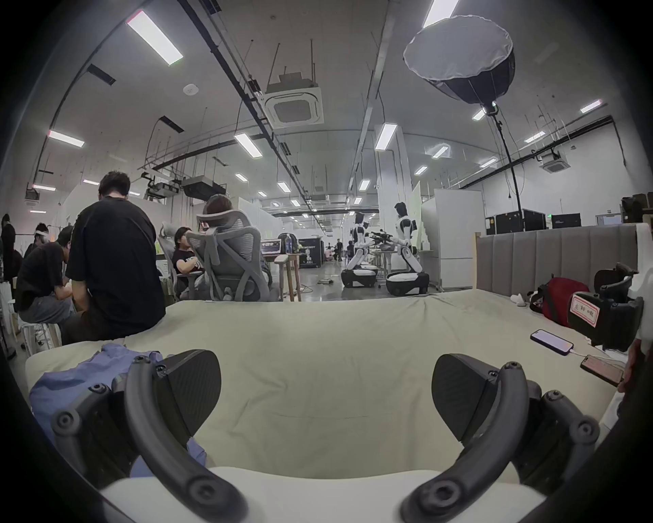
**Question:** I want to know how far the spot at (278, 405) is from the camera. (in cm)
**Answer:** about 28.0 cm

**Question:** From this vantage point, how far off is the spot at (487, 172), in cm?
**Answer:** about 523.7 cm

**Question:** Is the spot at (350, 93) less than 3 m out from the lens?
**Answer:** no

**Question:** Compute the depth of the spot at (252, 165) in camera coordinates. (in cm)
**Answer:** about 637.9 cm

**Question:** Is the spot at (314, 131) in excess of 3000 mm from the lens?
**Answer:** yes

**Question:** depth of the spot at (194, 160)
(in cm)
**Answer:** about 540.5 cm

